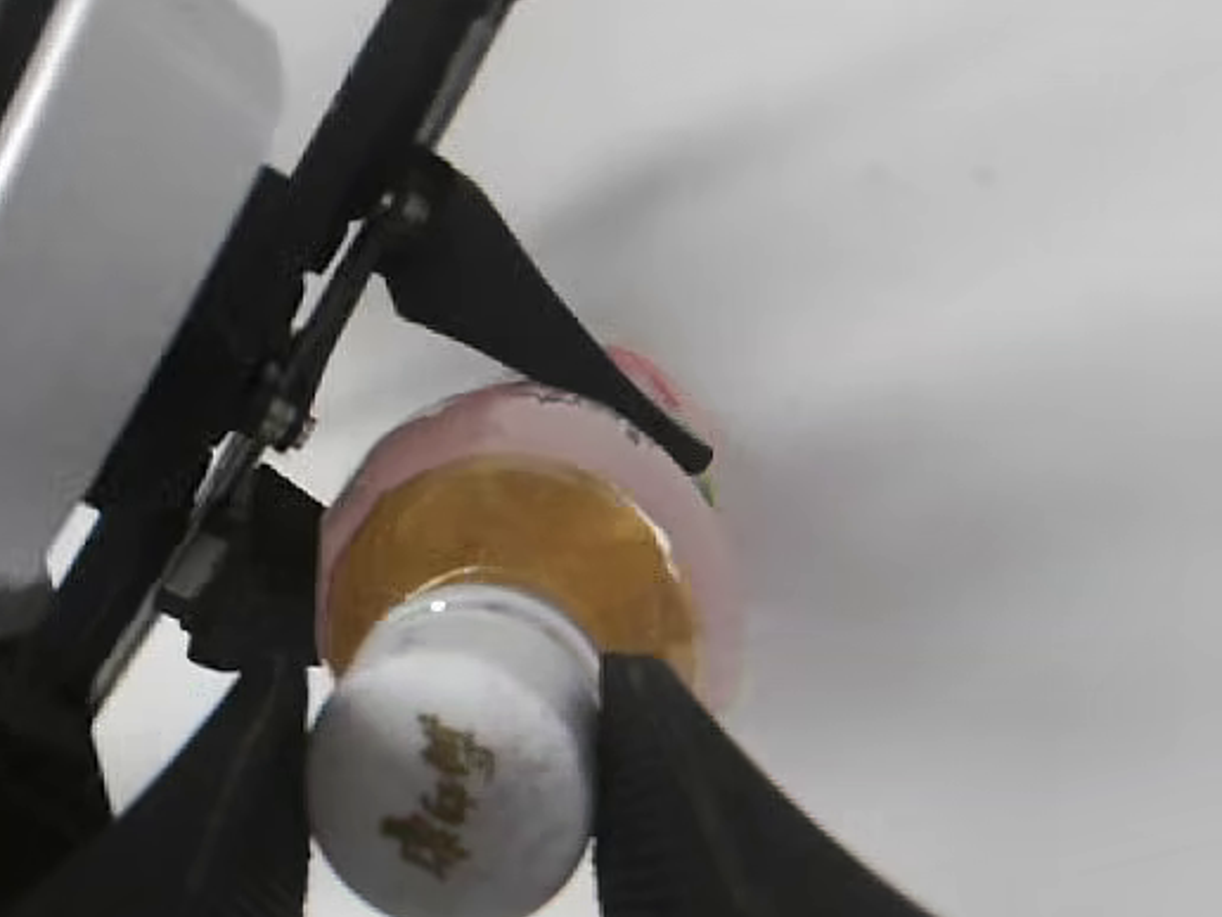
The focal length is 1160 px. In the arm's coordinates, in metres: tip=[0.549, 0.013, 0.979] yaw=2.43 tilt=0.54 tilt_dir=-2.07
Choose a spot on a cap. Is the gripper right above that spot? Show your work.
Cap: pixel (451, 759)
Spot straight below the gripper: (458, 746)
Error right in the image ≈ 0.000 m
Error up in the image ≈ 0.000 m
Image right, in the arm's axes = (cos(yaw), sin(yaw)) = (cos(2.43), sin(2.43)) = (-0.757, 0.653)
Image up, in the arm's axes = (-sin(yaw), cos(yaw)) = (-0.653, -0.757)
Move = error right × image right + error up × image up = 0.000 × (-0.757, 0.653) + 0.000 × (-0.653, -0.757) = (0.000, 0.000) m
New position = tip + move = (0.549, 0.013) + (0.000, 0.000) = (0.549, 0.013) m
Distance to move = √(0.000² + 0.000²) = 0.000 m
Lined up (within 0.02 m)? 0.000 < 0.02, so yes
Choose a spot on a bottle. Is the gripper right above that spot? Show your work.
Bottle: pixel (515, 539)
Spot straight below the gripper: (458, 746)
Error right in the image ≈ 0.005 m
Error up in the image ≈ 0.024 m
Image right, in the arm's axes = (cos(yaw), sin(yaw)) = (cos(2.43), sin(2.43)) = (-0.757, 0.653)
Image up, in the arm's axes = (-sin(yaw), cos(yaw)) = (-0.653, -0.757)
Move = error right × image right + error up × image up = 0.005 × (-0.757, 0.653) + 0.024 × (-0.653, -0.757) = (-0.019, -0.015) m
New position = tip + move = (0.549, 0.013) + (-0.019, -0.015) = (0.530, -0.002) m
Distance to move = √((-0.019)² + (-0.015)²) = 0.024 m
Lined up (within 0.02 m)? 0.024 ≥ 0.02, so no
